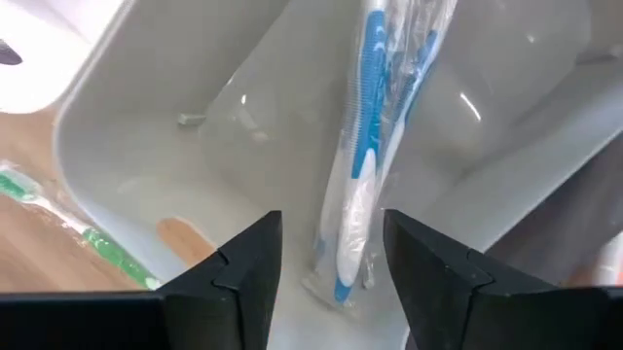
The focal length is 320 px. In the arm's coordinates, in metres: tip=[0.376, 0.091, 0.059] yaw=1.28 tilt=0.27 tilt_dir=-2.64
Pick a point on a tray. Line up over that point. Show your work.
Tray: pixel (147, 117)
Spot straight below the gripper: (346, 207)
Offset right in the image ≈ -0.081 m
Offset up in the image ≈ 0.036 m
Image right, in the arm's axes = (cos(yaw), sin(yaw)) = (cos(1.28), sin(1.28)) = (0.287, 0.958)
Image up, in the arm's axes = (-sin(yaw), cos(yaw)) = (-0.958, 0.287)
Move = offset right · image right + offset up · image up = -0.081 · (0.287, 0.958) + 0.036 · (-0.958, 0.287) = (-0.058, -0.067) m
New position = tip + move = (0.376, 0.091) + (-0.058, -0.067) = (0.318, 0.024) m
Length of the move = √((-0.058)² + (-0.067)²) = 0.089 m
Lined up already (within 0.02 m)? 0.089 ≥ 0.02, so no
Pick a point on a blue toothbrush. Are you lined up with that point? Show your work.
Blue toothbrush: pixel (362, 157)
Spot straight below the gripper: (346, 207)
Offset right in the image ≈ 0.006 m
Offset up in the image ≈ 0.022 m
Image right, in the arm's axes = (cos(yaw), sin(yaw)) = (cos(1.28), sin(1.28)) = (0.287, 0.958)
Image up, in the arm's axes = (-sin(yaw), cos(yaw)) = (-0.958, 0.287)
Move = offset right · image right + offset up · image up = 0.006 · (0.287, 0.958) + 0.022 · (-0.958, 0.287) = (-0.019, 0.012) m
New position = tip + move = (0.376, 0.091) + (-0.019, 0.012) = (0.357, 0.103) m
Length of the move = √((-0.019)² + 0.012²) = 0.022 m
Lined up (within 0.02 m)? 0.022 ≥ 0.02, so no
